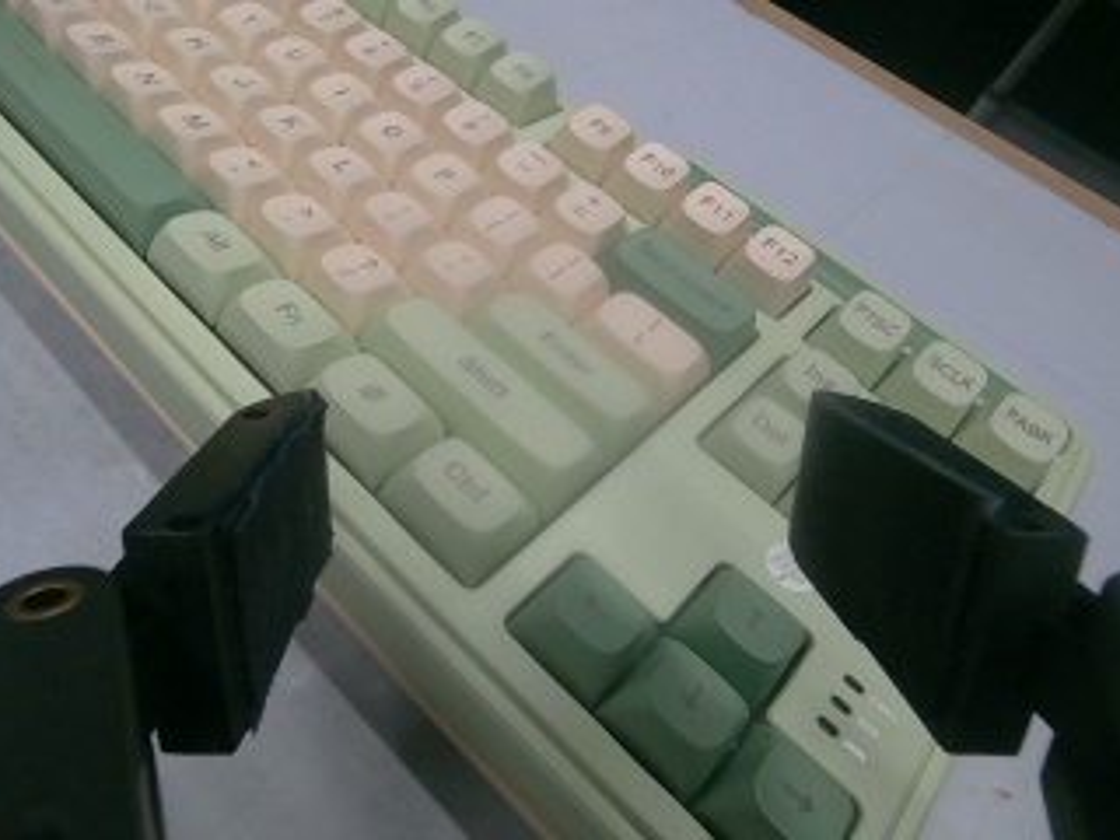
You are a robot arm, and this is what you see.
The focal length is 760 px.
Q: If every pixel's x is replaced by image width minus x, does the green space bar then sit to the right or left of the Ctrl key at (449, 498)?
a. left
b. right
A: b. right
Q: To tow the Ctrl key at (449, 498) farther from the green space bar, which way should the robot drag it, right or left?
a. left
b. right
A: b. right
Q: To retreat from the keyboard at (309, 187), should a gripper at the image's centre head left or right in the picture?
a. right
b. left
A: a. right
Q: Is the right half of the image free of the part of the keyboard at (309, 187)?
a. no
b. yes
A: b. yes
